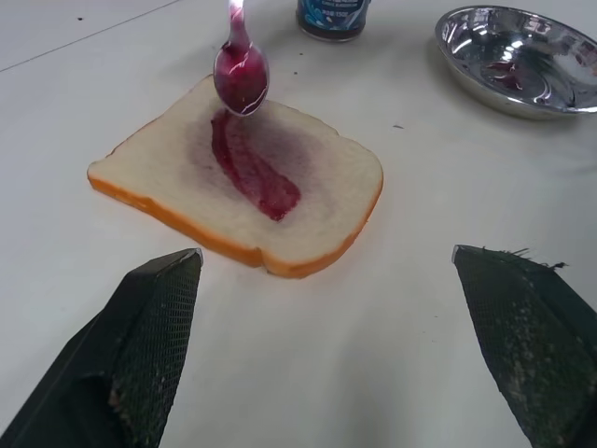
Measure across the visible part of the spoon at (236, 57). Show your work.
Actual size ≈ 2.4 cm
Opposite edges: (215, 57), (265, 57)
Size in pixels = 265 - 215 = 50 px
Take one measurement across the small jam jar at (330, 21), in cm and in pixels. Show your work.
Actual size ≈ 5.5 cm
Opposite edges: (297, 21), (365, 21)
Size in pixels = 365 - 297 = 68 px
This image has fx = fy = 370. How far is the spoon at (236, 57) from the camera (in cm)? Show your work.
Distance from the camera = focal length · actual size / size in pixels = 370 · 2.4 / 50 = 17.8 cm
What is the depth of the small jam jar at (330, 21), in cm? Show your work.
Distance from the camera = focal length · actual size / size in pixels = 370 · 5.5 / 68 = 29.9 cm
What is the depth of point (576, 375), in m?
0.06
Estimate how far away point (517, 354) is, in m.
0.07
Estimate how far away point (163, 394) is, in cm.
7.4
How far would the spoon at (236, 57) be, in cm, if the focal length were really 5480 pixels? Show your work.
Distance from the camera = focal length · actual size / size in pixels = 5480 · 2.4 / 50 = 263.0 cm
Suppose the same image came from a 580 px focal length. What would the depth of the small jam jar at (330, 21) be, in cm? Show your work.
Distance from the camera = focal length · actual size / size in pixels = 580 · 5.5 / 68 = 46.9 cm
